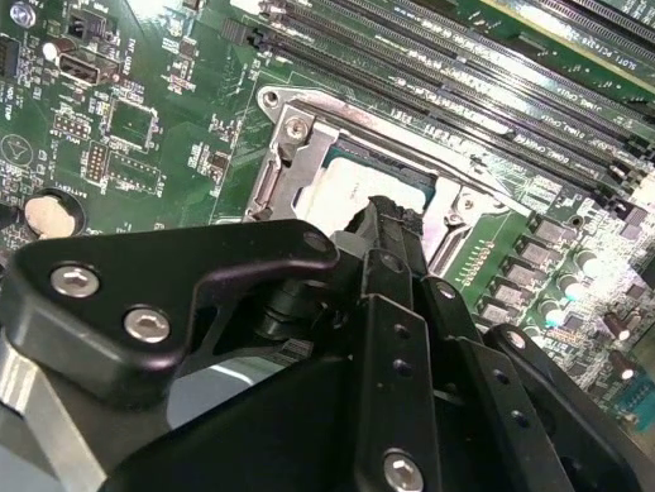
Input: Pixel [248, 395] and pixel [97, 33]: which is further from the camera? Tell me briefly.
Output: That's pixel [97, 33].
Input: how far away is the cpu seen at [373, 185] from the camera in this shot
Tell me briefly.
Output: It's roughly 18.4 centimeters from the lens.
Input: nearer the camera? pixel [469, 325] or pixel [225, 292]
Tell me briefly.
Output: It looks like pixel [225, 292] is nearer.
